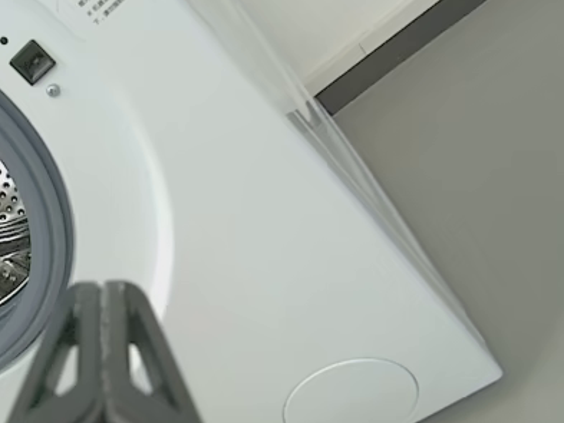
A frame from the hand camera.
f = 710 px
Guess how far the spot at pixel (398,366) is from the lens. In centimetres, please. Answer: 61.9 cm.
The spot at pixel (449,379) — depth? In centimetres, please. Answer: 63.9 cm.
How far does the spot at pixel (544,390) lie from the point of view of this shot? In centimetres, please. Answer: 65.8 cm.
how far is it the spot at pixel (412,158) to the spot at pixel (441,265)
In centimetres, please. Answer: 19.2 cm.
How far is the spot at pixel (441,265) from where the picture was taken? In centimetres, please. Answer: 82.0 cm.
